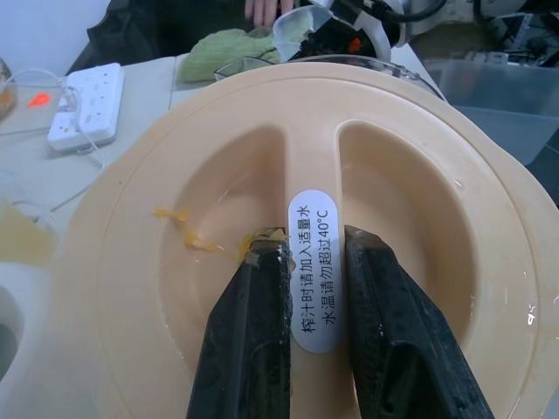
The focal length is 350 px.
How far from the camera would you say the surface at <411, 231> is?
A. 2.0 cm B. 3.6 cm C. 11.2 cm D. 6.3 cm
C

Looking at this photo, what's the depth of the surface at <124, 310>?
A. 6.4 cm B. 9.3 cm
B

How far away does the surface at <315, 199> sit from the point where this was shot?
A. 3.2 cm B. 5.5 cm C. 9.5 cm D. 16.4 cm
C

What's the camera's distance to the surface at <65, 239>?
A. 6.3 cm B. 3.8 cm C. 10.3 cm D. 2.3 cm
C

How far away does the surface at <309, 279> sit from the point where this was shot?
A. 8.6 cm B. 3.0 cm C. 14.4 cm D. 5.1 cm
A

